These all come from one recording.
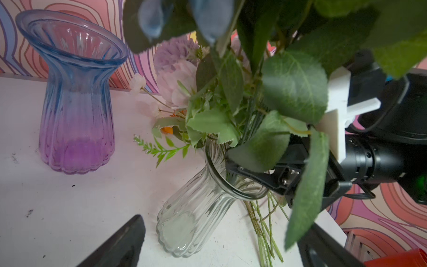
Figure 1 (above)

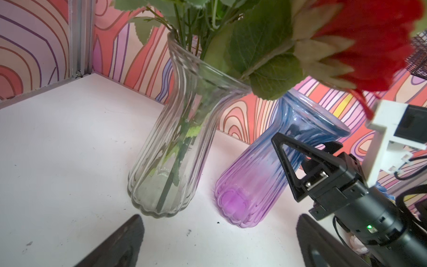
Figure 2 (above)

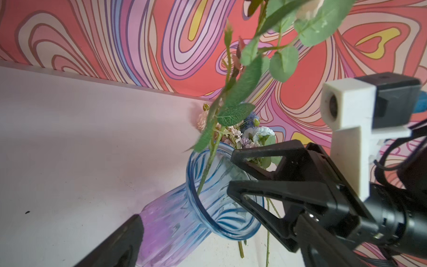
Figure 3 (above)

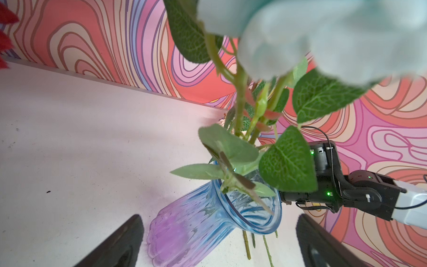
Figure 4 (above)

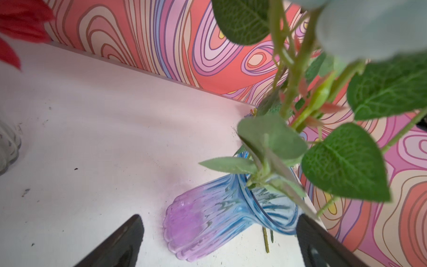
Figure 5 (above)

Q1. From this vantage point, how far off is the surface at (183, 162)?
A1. The distance between the lens and the surface at (183, 162) is 387 millimetres.

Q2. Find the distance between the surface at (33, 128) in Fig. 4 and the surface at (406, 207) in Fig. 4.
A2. The distance from the surface at (33, 128) in Fig. 4 to the surface at (406, 207) in Fig. 4 is 653 millimetres.

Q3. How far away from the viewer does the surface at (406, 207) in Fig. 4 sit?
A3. From where the picture was taken, the surface at (406, 207) in Fig. 4 is about 254 millimetres away.

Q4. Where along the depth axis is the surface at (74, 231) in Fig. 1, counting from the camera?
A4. Along the camera's viewing axis, the surface at (74, 231) in Fig. 1 is 250 millimetres out.

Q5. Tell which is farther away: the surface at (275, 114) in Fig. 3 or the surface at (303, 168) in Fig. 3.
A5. When the surface at (275, 114) in Fig. 3 and the surface at (303, 168) in Fig. 3 are compared by camera distance, the farther is the surface at (275, 114) in Fig. 3.

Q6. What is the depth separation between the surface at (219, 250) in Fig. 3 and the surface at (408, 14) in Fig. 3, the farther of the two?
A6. Taking the surface at (219, 250) in Fig. 3 as the reference, the surface at (408, 14) in Fig. 3 is farther away by 121 millimetres.

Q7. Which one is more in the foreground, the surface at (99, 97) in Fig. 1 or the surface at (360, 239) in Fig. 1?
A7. Measured from the camera, the closer of the surface at (99, 97) in Fig. 1 and the surface at (360, 239) in Fig. 1 is the surface at (99, 97) in Fig. 1.

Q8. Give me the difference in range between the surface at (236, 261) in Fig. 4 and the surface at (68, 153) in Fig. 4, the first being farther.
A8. Taking the surface at (68, 153) in Fig. 4 as the reference, the surface at (236, 261) in Fig. 4 is farther away by 56 millimetres.

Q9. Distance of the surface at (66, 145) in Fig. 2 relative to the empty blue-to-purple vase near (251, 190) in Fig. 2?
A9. As the crow flies, the empty blue-to-purple vase near (251, 190) in Fig. 2 to the surface at (66, 145) in Fig. 2 is 301 millimetres.

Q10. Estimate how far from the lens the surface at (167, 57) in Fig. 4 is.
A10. The range from the camera to the surface at (167, 57) in Fig. 4 is 513 millimetres.

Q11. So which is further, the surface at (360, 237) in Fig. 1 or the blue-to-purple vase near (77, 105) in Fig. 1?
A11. Measured from the camera, the farther of the surface at (360, 237) in Fig. 1 and the blue-to-purple vase near (77, 105) in Fig. 1 is the surface at (360, 237) in Fig. 1.

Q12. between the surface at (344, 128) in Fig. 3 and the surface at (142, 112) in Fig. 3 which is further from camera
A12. Between the surface at (344, 128) in Fig. 3 and the surface at (142, 112) in Fig. 3, the object deeper in the scene is the surface at (142, 112) in Fig. 3.

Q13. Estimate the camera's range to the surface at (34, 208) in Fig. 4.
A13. The surface at (34, 208) in Fig. 4 sits 233 millimetres from the camera.

